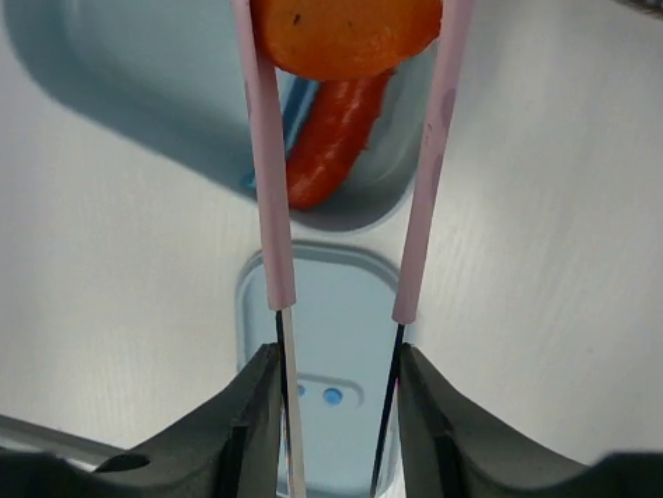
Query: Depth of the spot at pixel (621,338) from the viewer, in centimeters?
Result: 27.8 cm
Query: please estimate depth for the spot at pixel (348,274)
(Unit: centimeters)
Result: 29.0 cm
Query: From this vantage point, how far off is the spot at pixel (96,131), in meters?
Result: 0.296 m
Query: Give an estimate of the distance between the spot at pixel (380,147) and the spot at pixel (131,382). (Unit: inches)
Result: 9.1 in
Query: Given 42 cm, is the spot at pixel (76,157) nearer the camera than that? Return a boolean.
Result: true
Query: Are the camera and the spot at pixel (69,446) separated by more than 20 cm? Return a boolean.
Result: true
